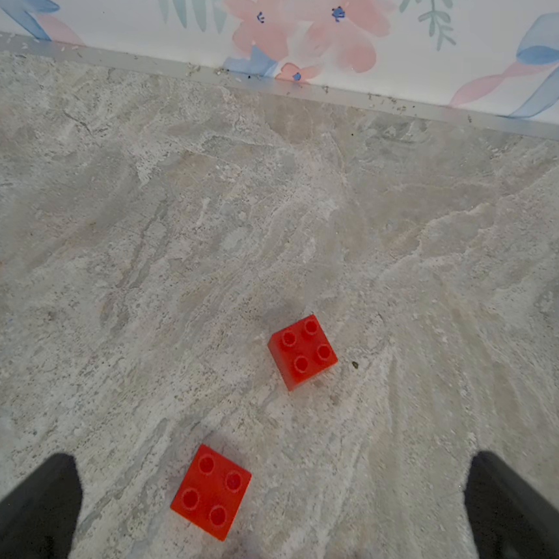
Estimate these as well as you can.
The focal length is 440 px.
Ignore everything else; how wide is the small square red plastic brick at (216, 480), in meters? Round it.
0.03 m

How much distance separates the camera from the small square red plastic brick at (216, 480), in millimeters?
227 mm

